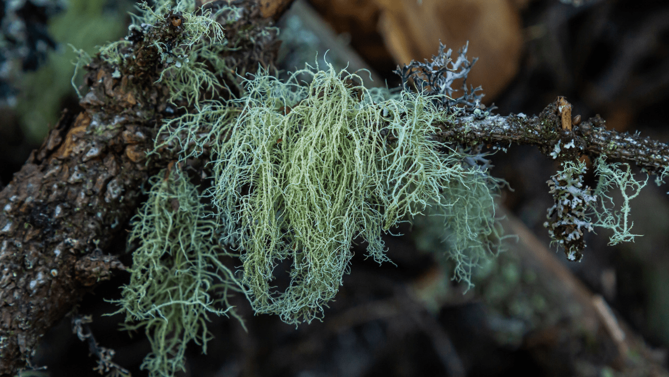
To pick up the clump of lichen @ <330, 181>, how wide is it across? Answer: roughly 0.110 m
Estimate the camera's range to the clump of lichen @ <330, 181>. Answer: roughly 0.165 m
